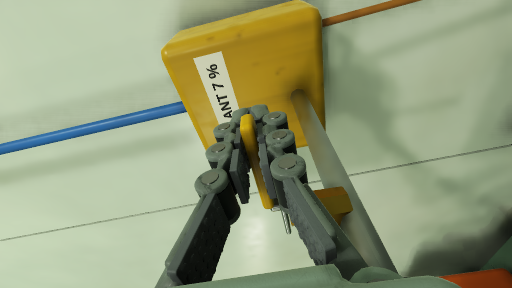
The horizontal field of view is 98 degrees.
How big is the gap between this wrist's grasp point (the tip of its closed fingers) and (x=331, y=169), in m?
0.07

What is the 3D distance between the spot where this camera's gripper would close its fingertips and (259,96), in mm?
161

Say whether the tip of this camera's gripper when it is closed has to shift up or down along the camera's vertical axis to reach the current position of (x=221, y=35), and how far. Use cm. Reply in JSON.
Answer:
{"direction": "up", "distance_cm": 11.6}

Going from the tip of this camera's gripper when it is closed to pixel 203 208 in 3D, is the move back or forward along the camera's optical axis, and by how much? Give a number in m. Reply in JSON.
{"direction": "back", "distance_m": 0.067}

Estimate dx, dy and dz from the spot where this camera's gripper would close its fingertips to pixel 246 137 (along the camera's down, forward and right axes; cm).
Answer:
(0.5, -3.1, -0.3)

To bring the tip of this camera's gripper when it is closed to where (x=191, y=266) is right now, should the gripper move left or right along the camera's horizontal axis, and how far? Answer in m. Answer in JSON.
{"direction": "left", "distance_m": 0.019}

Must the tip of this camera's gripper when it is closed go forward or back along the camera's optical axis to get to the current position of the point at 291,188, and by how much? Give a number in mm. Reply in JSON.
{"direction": "back", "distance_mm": 68}

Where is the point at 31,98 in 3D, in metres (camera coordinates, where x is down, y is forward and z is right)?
(-0.080, 0.390, -0.394)

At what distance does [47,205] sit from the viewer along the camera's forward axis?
56.6 cm

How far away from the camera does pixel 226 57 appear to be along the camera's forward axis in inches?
10.51

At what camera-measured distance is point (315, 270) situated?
46mm

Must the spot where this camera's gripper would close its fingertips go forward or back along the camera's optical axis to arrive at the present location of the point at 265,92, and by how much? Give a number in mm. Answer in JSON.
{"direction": "forward", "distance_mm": 148}

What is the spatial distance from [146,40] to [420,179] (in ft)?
2.25

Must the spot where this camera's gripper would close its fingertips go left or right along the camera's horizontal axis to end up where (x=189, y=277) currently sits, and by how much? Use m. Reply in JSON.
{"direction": "left", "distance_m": 0.019}

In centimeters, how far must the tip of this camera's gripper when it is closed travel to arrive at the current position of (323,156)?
7.6

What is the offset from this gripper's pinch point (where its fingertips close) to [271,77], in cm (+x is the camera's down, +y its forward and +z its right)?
(-7.6, 13.5, 2.2)

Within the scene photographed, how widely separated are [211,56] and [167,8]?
12.7 centimetres

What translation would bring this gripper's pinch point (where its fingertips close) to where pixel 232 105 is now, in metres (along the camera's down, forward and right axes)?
(-0.044, 0.157, -0.030)

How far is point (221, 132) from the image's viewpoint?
0.431 ft

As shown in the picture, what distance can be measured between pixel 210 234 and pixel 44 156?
578 millimetres
